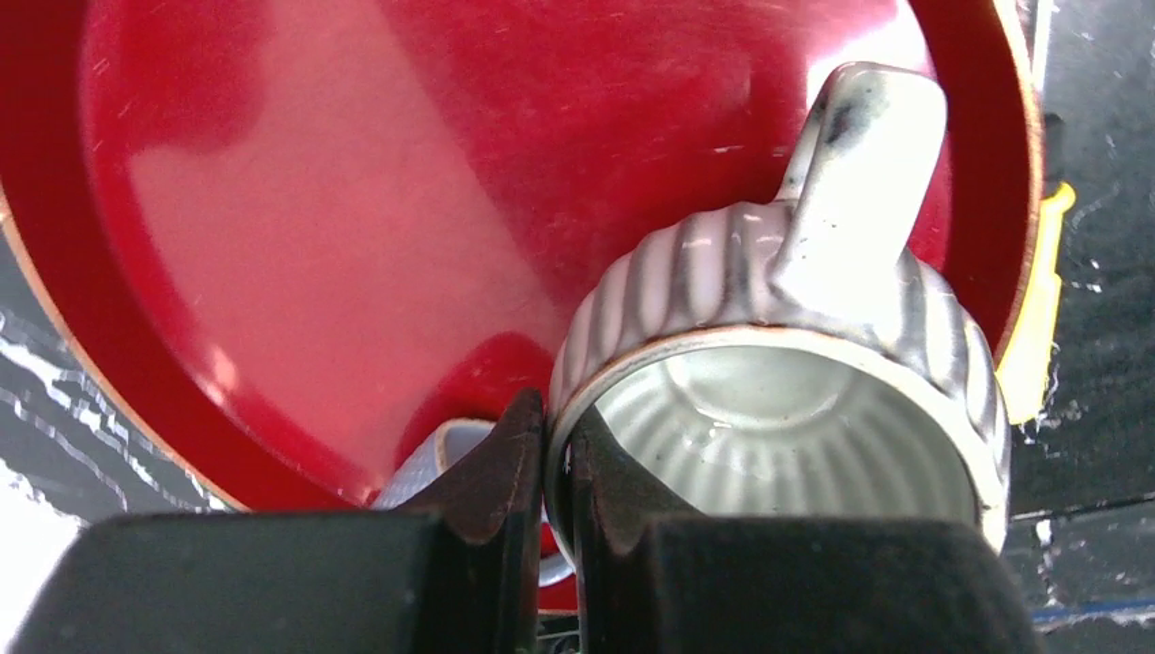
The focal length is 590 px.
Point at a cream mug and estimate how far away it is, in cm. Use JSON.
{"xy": [763, 278], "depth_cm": 10.0}
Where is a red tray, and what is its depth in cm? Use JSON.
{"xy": [334, 190], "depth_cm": 18.7}
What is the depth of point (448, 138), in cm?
17.2
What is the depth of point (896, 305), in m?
0.096
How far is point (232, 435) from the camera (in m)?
0.255
